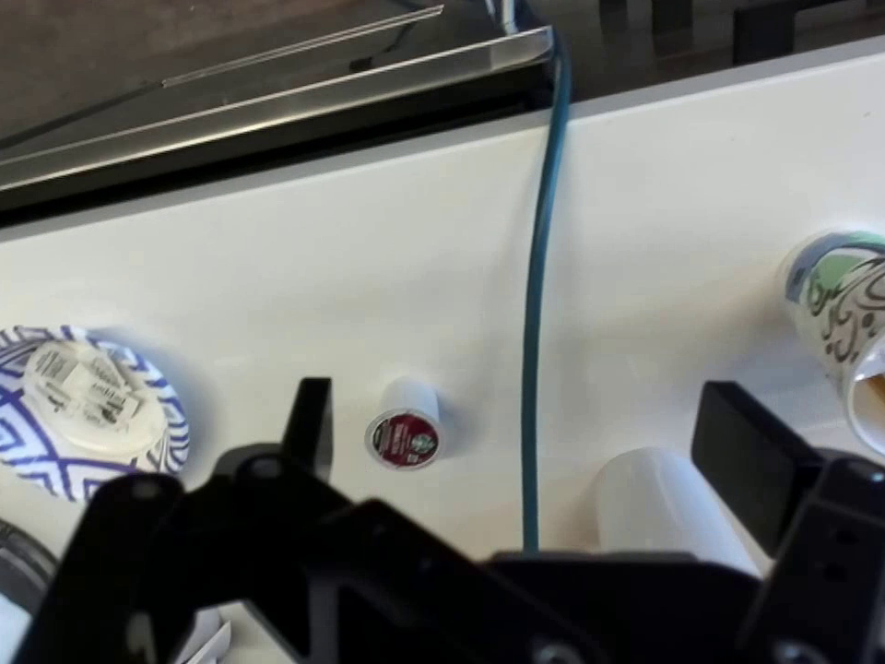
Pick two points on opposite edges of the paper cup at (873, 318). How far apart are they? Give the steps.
Actual size ≈ 10.9 cm
Endpoints: (873, 234), (873, 449)
Size in the image = 449 - 234 = 215 px
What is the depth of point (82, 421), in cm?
48.9
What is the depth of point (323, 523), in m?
0.095
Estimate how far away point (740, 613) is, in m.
0.086
